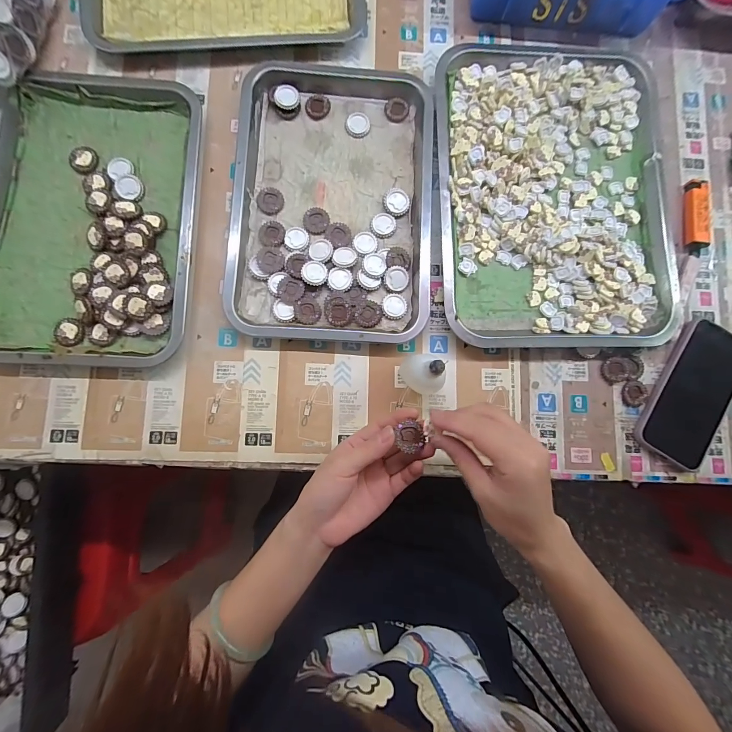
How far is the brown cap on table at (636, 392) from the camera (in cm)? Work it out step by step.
Edges: (620, 394), (649, 394)
Real span ≈ 3.1 cm
Span in the image = 649 − 620 = 29 px
Focal length ≈ 340 px
Depth = focal length × real span ÷ span in the image = 340 × 3.1 ÷ 29 = 36.3 cm
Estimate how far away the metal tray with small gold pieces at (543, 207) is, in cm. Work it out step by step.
Edges: (555, 43), (555, 348)
Real span ≈ 34.4 cm
Span in the image = 348 − 43 = 305 px
Depth = focal length × real span ÷ span in the image = 340 × 34.4 ÷ 305 = 38.3 cm
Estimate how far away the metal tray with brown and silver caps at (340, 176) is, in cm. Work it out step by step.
Edges: (328, 65), (328, 341)
Real span ≈ 30.0 cm
Span in the image = 341 − 65 = 276 px
Depth = focal length × real span ÷ span in the image = 340 × 30.0 ÷ 276 = 37.0 cm
